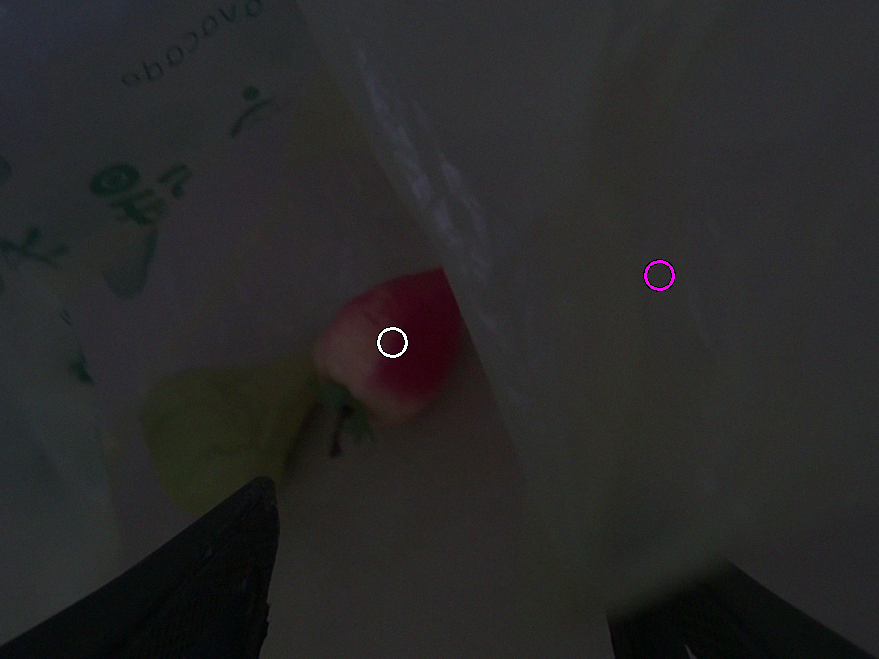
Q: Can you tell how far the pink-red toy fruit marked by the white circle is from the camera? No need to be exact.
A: 205 millimeters
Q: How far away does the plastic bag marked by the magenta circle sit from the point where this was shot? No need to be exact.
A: 224 millimeters
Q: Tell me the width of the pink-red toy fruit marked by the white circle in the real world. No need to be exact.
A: 57 millimeters
